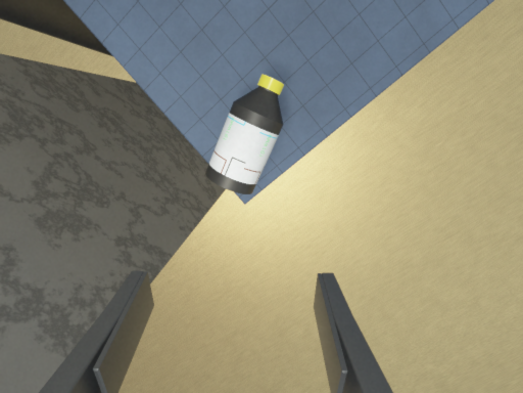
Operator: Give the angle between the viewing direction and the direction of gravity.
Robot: 16 degrees
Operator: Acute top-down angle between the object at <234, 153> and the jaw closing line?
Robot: 67 degrees
